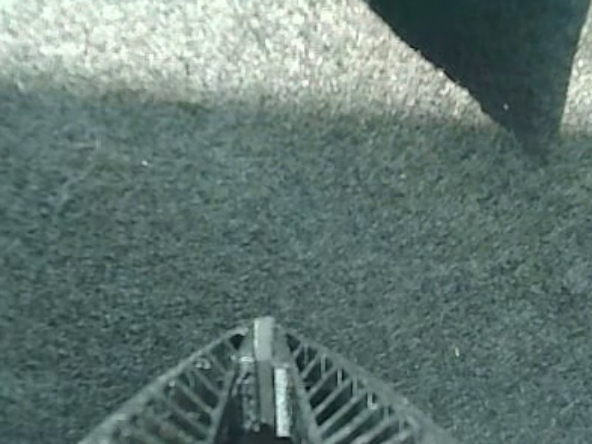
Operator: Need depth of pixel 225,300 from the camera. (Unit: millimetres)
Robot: 138 mm
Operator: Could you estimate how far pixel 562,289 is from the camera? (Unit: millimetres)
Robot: 137 mm
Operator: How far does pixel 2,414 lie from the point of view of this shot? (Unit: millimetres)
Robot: 137 mm
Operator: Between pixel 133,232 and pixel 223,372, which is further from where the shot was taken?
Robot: pixel 133,232
